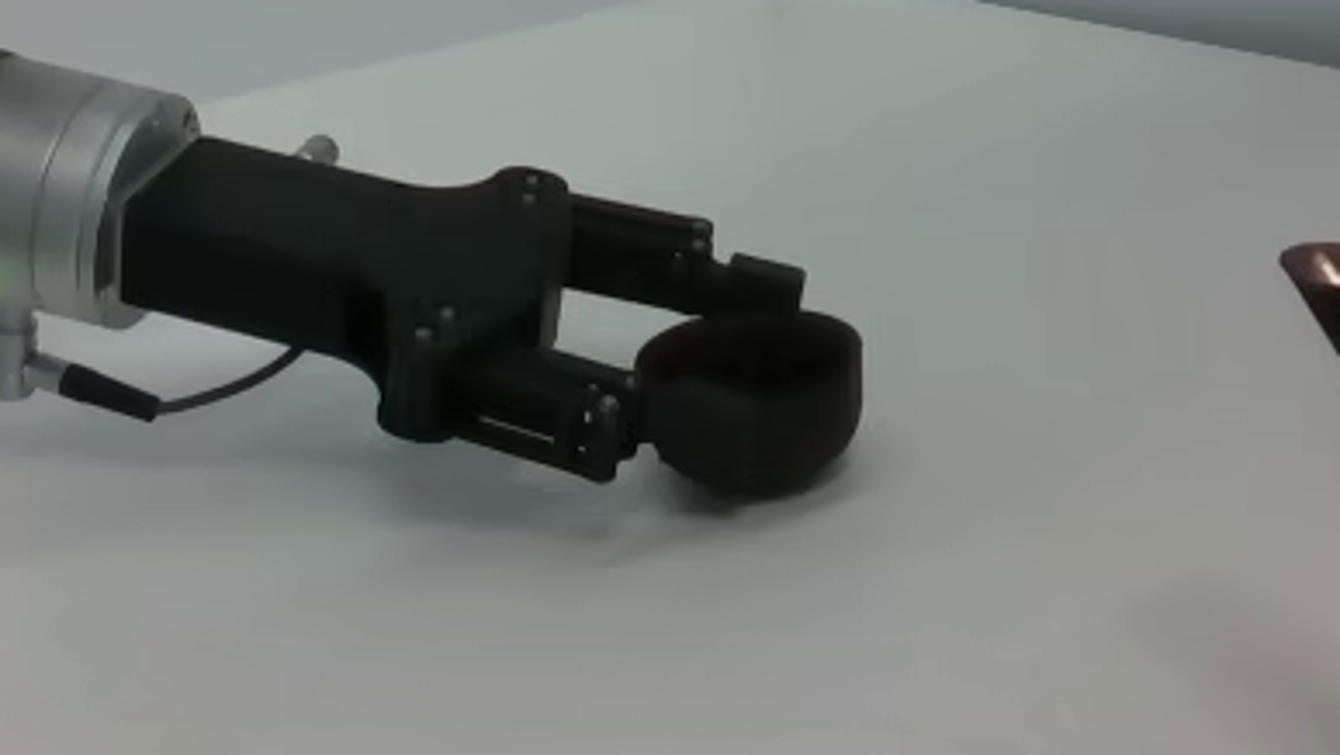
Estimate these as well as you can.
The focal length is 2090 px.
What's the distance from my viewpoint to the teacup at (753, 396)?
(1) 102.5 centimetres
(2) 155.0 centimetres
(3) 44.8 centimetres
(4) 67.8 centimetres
(3)
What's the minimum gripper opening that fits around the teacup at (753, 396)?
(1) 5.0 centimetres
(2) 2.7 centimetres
(1)
